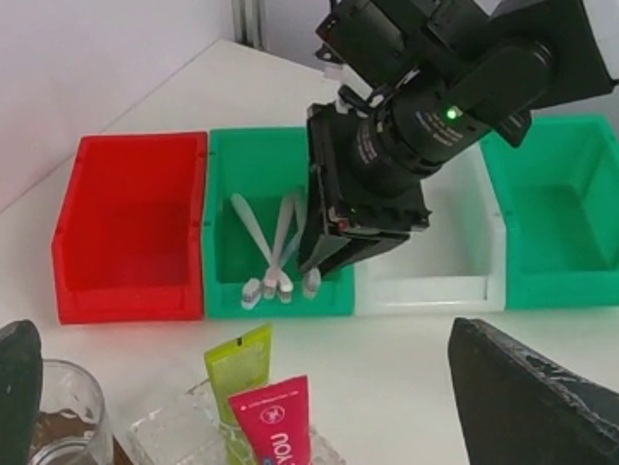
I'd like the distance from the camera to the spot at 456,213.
Approximately 69.5 centimetres.
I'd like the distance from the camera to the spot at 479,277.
Approximately 60.3 centimetres.
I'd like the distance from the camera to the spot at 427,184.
Approximately 72.1 centimetres.
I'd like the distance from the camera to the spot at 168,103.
Approximately 84.2 centimetres.
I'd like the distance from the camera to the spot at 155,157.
Approximately 68.5 centimetres.
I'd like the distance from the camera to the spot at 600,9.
Approximately 36.2 centimetres.
